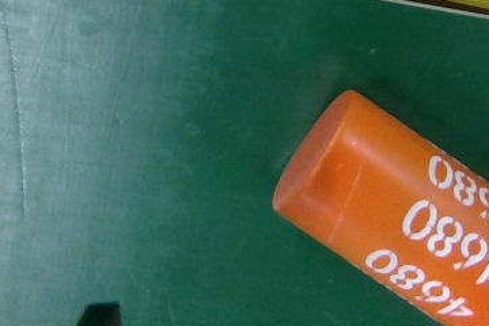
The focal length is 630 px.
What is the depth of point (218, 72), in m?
0.217
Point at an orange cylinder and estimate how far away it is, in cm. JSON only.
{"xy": [366, 186], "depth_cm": 18.5}
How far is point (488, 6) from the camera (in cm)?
25.3
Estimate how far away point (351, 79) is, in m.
0.217
